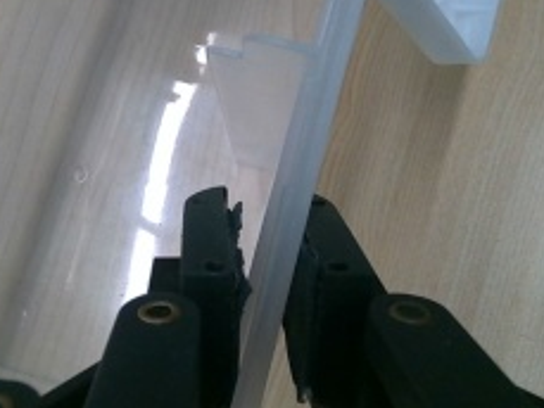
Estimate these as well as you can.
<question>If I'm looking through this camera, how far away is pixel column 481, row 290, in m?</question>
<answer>I'd say 0.18 meters.</answer>
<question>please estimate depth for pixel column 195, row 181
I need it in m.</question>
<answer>The depth is 0.18 meters.</answer>
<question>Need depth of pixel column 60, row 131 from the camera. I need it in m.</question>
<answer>Looks like 0.18 meters.</answer>
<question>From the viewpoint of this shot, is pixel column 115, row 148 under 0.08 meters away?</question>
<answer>No.</answer>
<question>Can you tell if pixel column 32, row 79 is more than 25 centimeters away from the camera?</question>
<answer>No.</answer>
